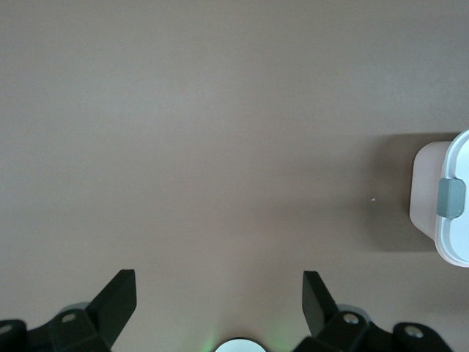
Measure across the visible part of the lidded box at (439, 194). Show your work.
Real size ≈ 20.3 cm
Edges: (439, 141), (439, 253)
Size in the image = 253 - 141 = 112 px
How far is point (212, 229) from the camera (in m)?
0.650
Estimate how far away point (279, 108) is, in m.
0.597
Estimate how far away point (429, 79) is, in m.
0.577
